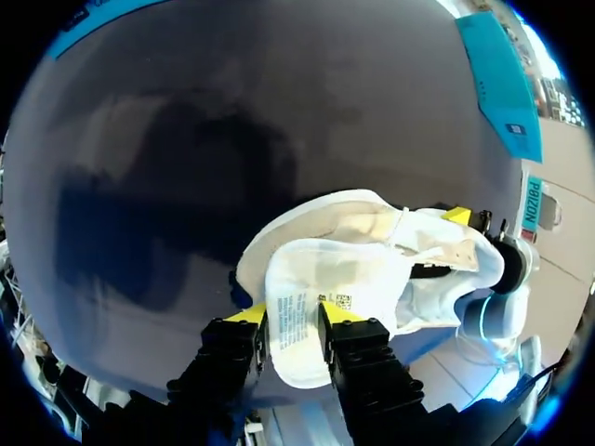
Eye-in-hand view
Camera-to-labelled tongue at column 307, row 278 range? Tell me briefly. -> I'd estimate 11 cm.
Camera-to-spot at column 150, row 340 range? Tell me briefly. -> I'd estimate 16 cm.
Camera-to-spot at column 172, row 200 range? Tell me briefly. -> I'd estimate 14 cm.
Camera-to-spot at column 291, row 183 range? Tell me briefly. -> I'd estimate 16 cm.
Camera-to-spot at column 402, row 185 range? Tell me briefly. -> I'd estimate 19 cm.
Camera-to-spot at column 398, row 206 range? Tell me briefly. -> I'd estimate 20 cm.
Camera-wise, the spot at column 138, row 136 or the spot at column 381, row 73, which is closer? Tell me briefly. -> The spot at column 138, row 136 is closest.
